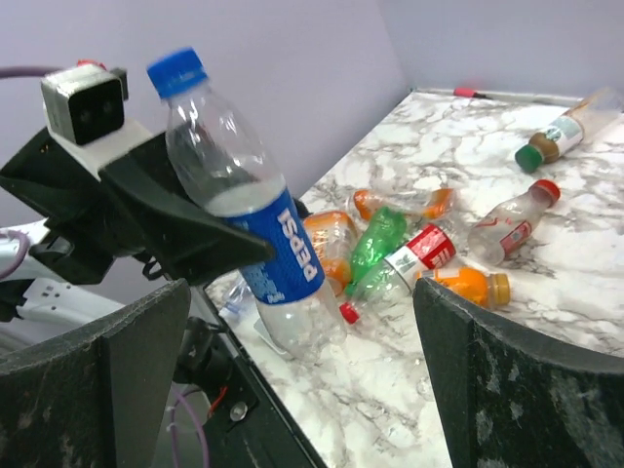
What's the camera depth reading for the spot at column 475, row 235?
0.530 m
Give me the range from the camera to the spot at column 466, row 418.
0.096 m
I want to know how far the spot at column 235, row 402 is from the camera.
0.604 m
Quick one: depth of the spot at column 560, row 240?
0.522 m
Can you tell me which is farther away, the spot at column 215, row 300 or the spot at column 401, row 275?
the spot at column 215, row 300
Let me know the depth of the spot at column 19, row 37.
0.570 m
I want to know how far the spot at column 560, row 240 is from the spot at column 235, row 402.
0.538 m
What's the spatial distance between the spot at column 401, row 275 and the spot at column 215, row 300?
0.429 m
